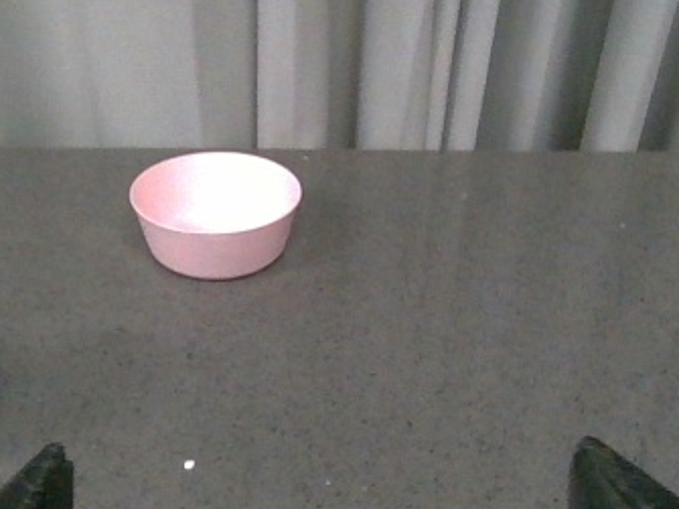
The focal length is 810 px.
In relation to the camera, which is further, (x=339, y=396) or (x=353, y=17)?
(x=353, y=17)

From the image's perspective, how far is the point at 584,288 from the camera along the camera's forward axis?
575 mm

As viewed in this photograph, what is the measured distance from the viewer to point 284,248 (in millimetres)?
587

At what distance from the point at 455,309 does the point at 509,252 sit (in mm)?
94

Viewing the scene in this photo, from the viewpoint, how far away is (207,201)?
627mm

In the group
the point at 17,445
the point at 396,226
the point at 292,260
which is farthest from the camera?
the point at 396,226

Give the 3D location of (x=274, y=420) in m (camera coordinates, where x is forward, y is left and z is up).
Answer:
(0.438, 0.036, -0.091)

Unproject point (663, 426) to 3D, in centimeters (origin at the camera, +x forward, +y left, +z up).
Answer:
(45.7, -17.6, -9.5)

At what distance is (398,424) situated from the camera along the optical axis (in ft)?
1.450

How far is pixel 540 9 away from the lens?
2.310 ft

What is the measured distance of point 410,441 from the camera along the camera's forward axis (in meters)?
0.432

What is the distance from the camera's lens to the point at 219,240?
0.531 meters

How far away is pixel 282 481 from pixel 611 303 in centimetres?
27.7

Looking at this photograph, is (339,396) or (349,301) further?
(349,301)

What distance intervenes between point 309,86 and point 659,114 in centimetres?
32.8

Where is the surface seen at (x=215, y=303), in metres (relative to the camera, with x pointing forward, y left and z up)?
(0.533, 0.083, -0.033)

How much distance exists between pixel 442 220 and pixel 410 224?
0.093ft

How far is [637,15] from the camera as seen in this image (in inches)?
27.86

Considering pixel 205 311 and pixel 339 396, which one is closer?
pixel 339 396

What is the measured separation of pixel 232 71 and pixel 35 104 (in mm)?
191

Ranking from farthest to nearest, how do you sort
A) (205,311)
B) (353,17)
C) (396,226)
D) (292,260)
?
(353,17)
(396,226)
(292,260)
(205,311)

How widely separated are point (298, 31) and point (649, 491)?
0.624 m

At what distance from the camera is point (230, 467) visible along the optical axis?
1.331 feet
